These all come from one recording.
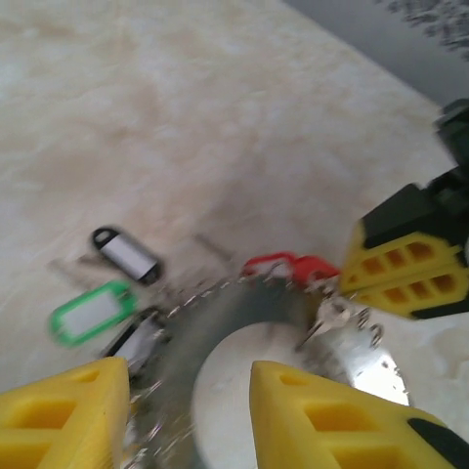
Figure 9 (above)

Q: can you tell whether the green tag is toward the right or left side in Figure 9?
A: Left
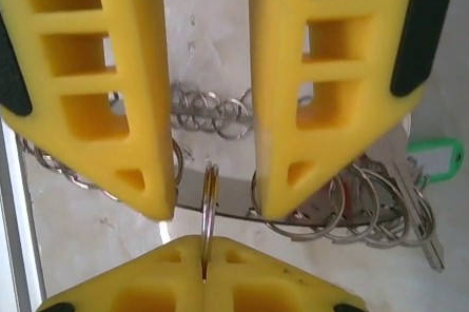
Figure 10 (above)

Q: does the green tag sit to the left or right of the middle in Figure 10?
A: Right
